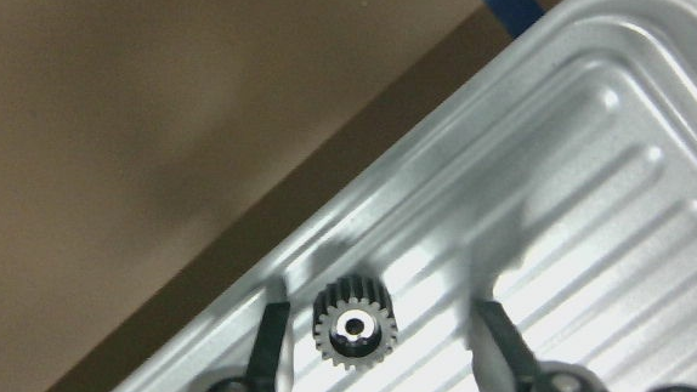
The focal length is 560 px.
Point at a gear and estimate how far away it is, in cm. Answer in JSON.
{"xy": [355, 325], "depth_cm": 14.3}
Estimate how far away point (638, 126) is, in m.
0.145
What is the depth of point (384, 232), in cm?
14.9
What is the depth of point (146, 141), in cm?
14.6
